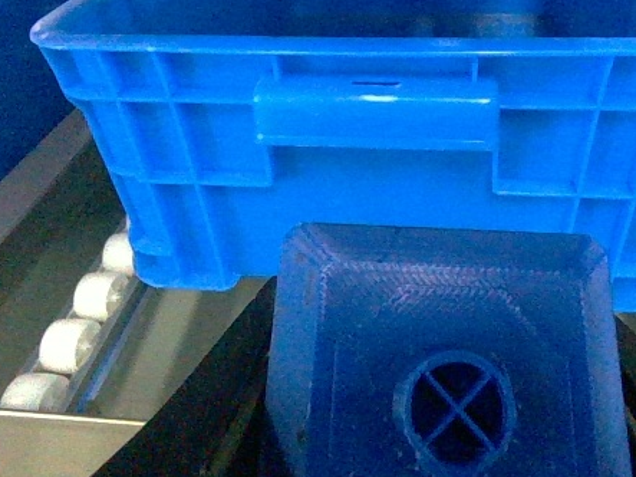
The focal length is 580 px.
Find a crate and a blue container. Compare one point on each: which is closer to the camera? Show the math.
Crate: at (562, 91), depth: about 24.3 cm
Blue container: at (450, 357), depth: about 6.4 cm
Comparison: 6.4 < 24.3
Closer to the camera: blue container
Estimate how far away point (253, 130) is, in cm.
27.3
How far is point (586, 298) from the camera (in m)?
0.07
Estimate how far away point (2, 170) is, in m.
0.44
